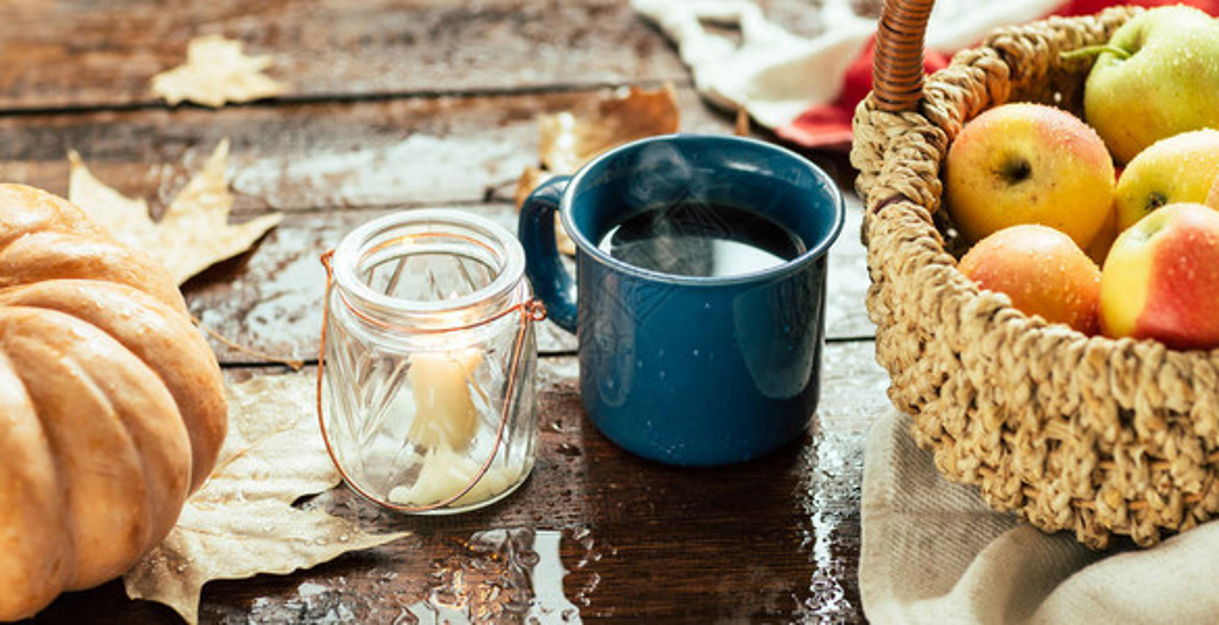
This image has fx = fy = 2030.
In the real world, how wide is the glass mason jar @ 430,361? (in cm) Format: JSON

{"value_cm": 7.7}

In the real world, how wide is the blue enamel mug? (in cm) Format: JSON

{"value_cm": 9.5}

In the real world, how wide is the candle inside jar @ 446,432? (in cm) Format: JSON

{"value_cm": 2.4}

how big is the candle inside jar @ 446,432 lengthwise
(in cm) Format: JSON

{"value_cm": 5.4}

From this vantage point, how far off is the candle inside jar @ 446,432? (in cm) Format: JSON

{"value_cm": 71.4}

